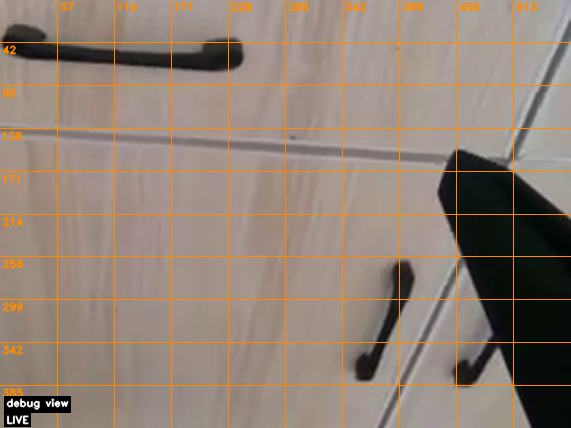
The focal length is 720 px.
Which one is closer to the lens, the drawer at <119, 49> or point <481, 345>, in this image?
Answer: the drawer at <119, 49>
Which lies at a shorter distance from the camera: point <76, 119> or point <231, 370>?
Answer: point <76, 119>
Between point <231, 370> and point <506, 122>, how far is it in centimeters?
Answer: 30.6 cm
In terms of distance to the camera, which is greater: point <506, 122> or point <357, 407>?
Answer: point <357, 407>
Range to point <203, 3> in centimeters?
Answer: 37.3 cm
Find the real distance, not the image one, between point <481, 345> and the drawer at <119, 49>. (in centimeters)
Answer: 37.9 cm
